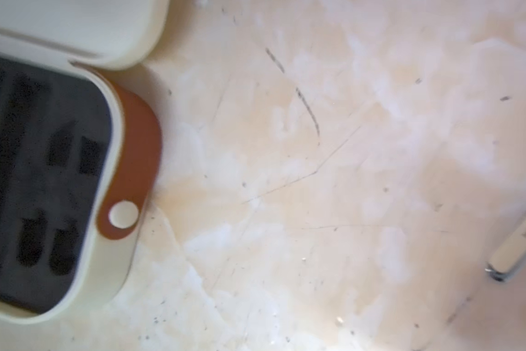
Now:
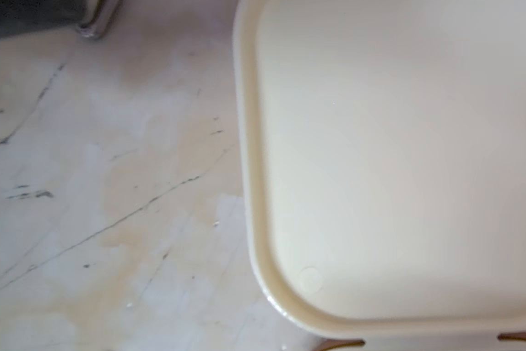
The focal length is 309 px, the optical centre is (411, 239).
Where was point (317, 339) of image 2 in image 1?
out of view
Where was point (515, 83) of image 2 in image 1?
out of view
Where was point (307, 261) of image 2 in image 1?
out of view
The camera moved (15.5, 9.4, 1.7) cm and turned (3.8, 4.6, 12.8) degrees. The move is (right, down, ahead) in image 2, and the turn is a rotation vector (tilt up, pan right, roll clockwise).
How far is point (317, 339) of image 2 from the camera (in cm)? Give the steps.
Same point in image 1: out of view, so can't triangulate
Depth by eye ≈ 11.5 cm
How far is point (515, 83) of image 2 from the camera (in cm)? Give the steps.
Same point in image 1: out of view, so can't triangulate
Depth by eye ≈ 10.6 cm
